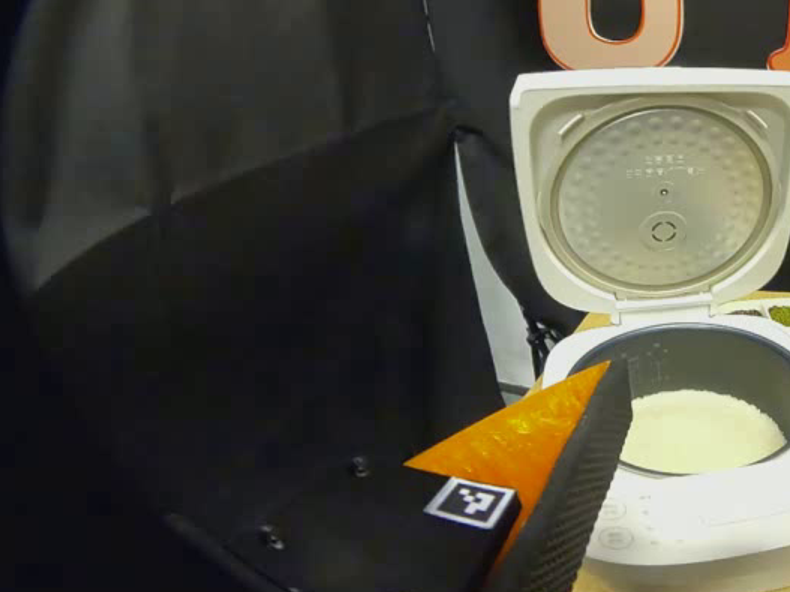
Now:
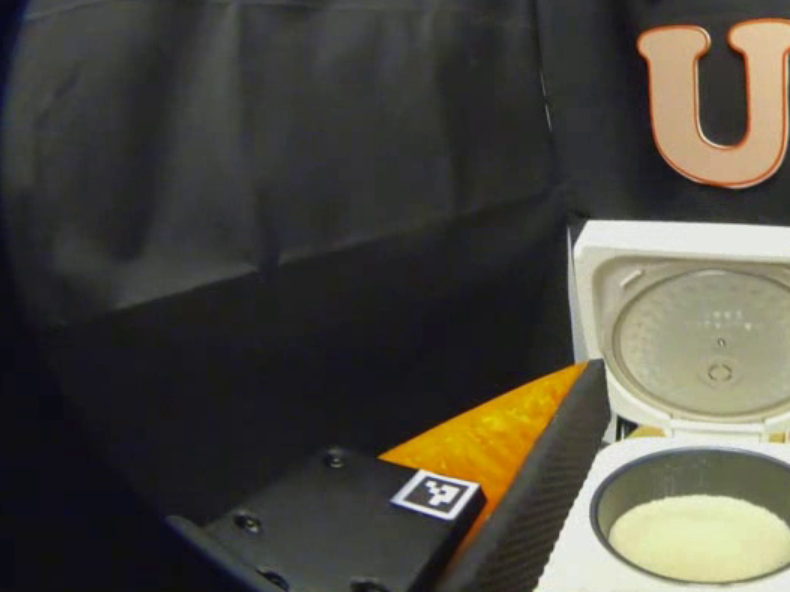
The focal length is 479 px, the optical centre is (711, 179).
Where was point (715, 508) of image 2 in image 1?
[682, 400]
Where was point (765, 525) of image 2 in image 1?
[739, 412]
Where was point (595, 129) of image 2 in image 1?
[479, 44]
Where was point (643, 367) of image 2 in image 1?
[584, 236]
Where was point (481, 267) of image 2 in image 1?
[376, 193]
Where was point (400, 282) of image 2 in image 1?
[298, 214]
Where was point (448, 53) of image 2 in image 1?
out of view
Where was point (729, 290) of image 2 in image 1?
[670, 128]
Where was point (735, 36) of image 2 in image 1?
out of view
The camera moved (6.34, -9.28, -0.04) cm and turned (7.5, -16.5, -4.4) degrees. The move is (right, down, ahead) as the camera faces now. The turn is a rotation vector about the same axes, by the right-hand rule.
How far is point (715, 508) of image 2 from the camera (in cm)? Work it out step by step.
In image 1: (682, 400)
Lens distortion: too large to triangulate
Depth by eye ≈ 41.4 cm
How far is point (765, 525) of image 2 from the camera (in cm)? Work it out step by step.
In image 1: (739, 412)
Lens distortion: too large to triangulate
Depth by eye ≈ 38.3 cm
